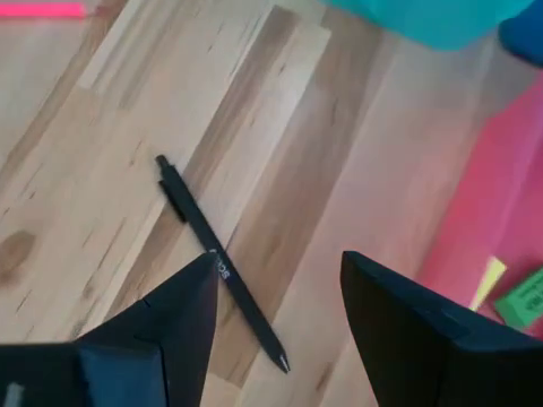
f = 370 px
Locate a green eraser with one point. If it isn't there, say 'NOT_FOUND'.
534,295

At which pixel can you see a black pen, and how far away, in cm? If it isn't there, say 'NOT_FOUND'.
246,302, 21.1 centimetres

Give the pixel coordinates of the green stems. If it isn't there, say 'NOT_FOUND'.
NOT_FOUND

